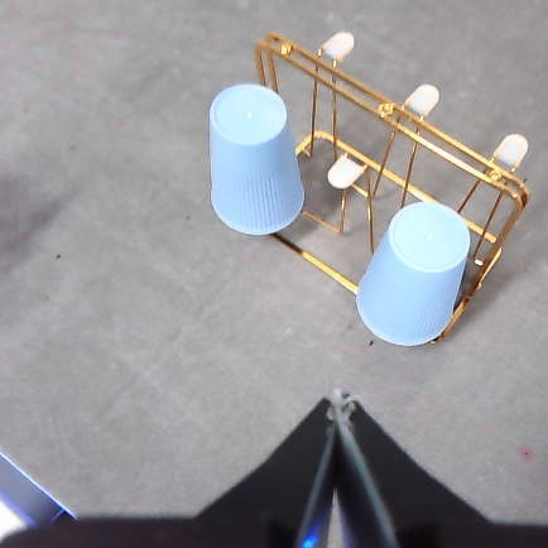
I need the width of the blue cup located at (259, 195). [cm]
6.4 centimeters
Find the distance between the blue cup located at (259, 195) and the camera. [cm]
44.6 centimeters
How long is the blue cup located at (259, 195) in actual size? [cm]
12.0 centimeters
